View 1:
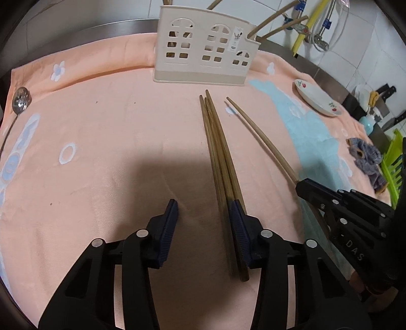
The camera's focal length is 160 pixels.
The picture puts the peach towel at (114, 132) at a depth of 6.2 in.
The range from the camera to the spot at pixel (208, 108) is 8.6 in.
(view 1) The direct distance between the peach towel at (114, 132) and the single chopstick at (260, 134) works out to 7.4 in.
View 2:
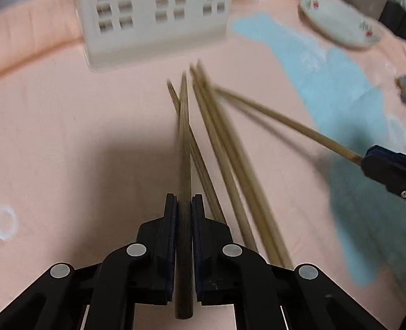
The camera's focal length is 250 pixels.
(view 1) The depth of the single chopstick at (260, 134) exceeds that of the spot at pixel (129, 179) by 2.9 in.
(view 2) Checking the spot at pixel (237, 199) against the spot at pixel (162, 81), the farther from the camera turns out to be the spot at pixel (162, 81).
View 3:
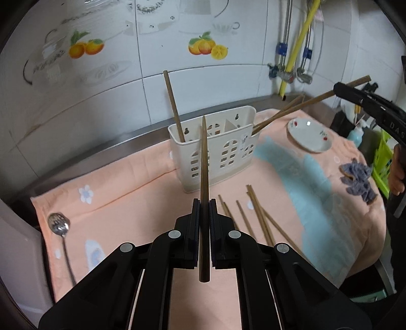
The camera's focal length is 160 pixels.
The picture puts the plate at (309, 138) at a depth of 18.8 in.
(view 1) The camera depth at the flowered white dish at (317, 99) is 15.7 in.
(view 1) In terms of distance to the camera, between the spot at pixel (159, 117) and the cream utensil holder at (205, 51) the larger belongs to the cream utensil holder at (205, 51).
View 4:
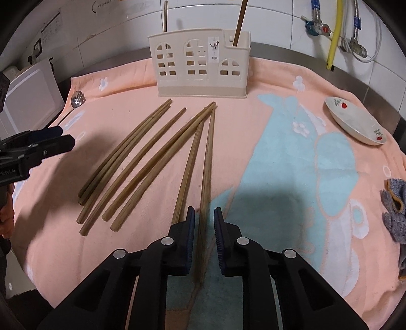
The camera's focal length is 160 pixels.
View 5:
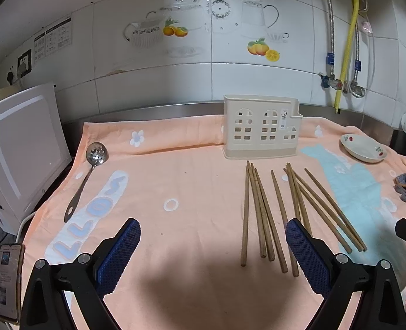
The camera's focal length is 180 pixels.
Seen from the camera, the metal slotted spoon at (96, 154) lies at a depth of 16.6 in.
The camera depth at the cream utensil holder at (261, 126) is 15.0 in.
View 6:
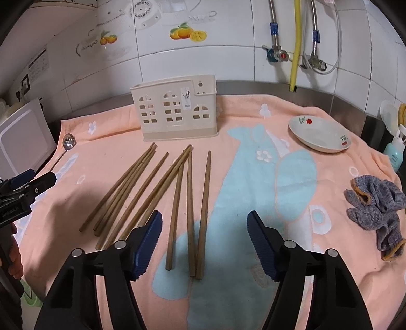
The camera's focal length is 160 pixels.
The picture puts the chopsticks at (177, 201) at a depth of 9.1 in.
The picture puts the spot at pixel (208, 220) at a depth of 8.0 in.
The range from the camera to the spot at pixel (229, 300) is 4.7 in.
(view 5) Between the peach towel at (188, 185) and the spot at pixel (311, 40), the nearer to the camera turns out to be the peach towel at (188, 185).
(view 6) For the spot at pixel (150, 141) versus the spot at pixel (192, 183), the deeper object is the spot at pixel (150, 141).
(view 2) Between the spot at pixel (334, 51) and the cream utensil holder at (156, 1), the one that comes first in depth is the cream utensil holder at (156, 1).
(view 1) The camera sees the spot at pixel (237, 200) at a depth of 4.6 in.
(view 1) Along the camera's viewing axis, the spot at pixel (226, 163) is 6.4 in out.
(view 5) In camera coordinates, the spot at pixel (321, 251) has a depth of 2.6 in.
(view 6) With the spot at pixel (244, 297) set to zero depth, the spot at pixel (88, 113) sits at 12.2 in.
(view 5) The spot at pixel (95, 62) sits 14.8 in from the camera.
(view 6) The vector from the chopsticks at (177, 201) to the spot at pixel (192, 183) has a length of 1.8 in.
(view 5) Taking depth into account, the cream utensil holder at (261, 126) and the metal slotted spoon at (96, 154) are 16.5 in apart.
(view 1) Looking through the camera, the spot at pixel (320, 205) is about 4.5 in away.
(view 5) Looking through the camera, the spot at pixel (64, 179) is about 14.6 in away.
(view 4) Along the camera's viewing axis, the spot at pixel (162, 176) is 6.4 in out.
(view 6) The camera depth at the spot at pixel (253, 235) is 3.8 in.
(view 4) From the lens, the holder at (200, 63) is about 9.3 in away.
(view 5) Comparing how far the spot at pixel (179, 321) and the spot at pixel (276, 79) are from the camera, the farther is the spot at pixel (276, 79).
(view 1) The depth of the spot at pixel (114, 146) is 5.8 in.
